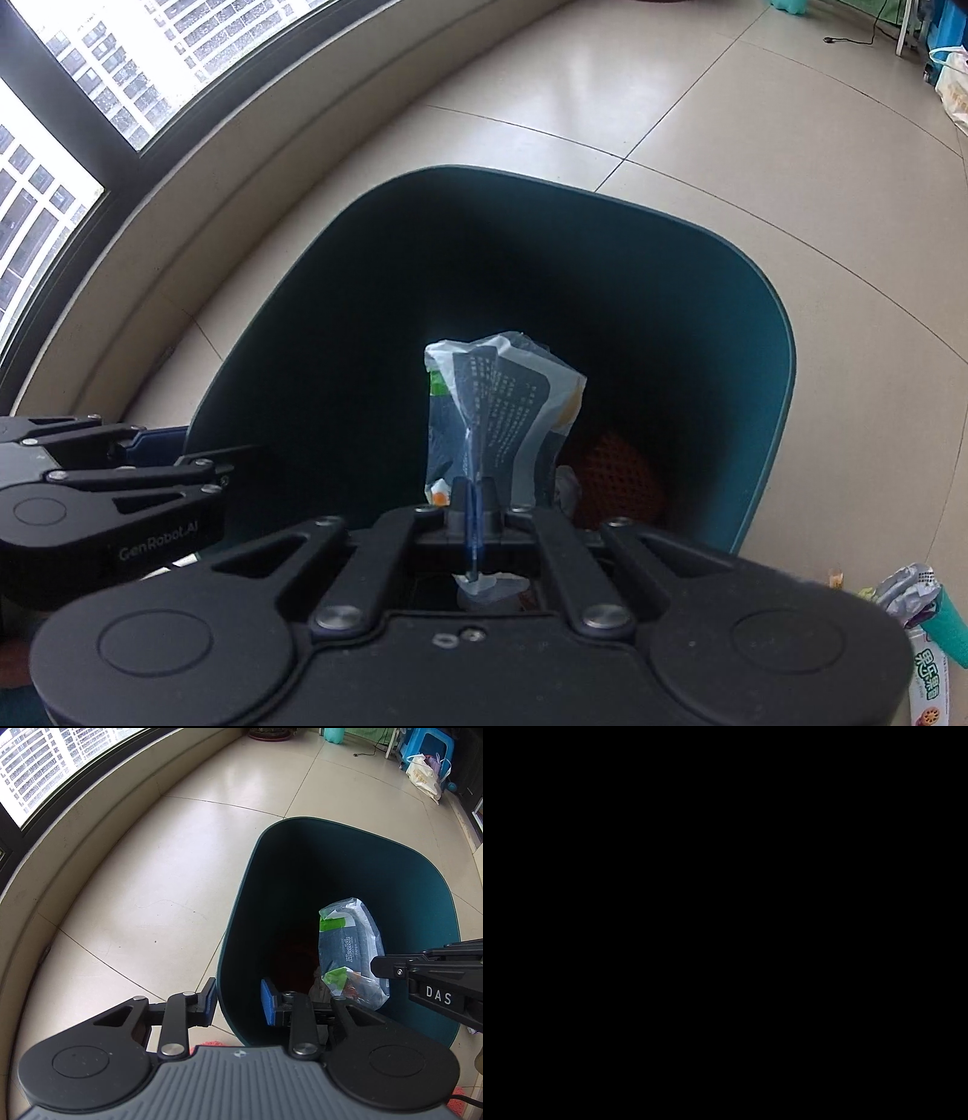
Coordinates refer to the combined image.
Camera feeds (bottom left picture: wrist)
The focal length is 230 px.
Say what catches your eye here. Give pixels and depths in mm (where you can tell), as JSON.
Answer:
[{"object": "dark teal trash bin", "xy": [242, 915], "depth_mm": 179}, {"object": "white bag", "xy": [423, 776]}, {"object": "curved window ledge", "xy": [75, 833]}]

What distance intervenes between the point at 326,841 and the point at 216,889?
1.105 feet

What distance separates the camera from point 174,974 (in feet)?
1.44

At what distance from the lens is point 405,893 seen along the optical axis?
0.758ft

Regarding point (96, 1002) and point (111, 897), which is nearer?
point (96, 1002)

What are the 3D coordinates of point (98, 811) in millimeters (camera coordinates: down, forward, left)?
(-355, 511, 427)

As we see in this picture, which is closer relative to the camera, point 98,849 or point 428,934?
point 428,934

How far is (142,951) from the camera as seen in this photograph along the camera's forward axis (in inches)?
18.23

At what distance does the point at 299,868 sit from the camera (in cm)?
25.4

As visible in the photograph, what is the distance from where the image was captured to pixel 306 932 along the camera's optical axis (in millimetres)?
386

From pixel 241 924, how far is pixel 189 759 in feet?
3.09

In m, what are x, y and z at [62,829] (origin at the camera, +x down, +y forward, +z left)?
(-0.274, 0.428, 0.481)

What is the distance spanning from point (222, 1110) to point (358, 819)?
81.4 centimetres

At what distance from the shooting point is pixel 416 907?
0.743 feet

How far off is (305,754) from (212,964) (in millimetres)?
1096

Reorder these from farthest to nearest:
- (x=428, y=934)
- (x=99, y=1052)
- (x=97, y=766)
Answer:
(x=97, y=766)
(x=428, y=934)
(x=99, y=1052)

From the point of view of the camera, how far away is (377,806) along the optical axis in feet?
2.17

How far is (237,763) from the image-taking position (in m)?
0.79
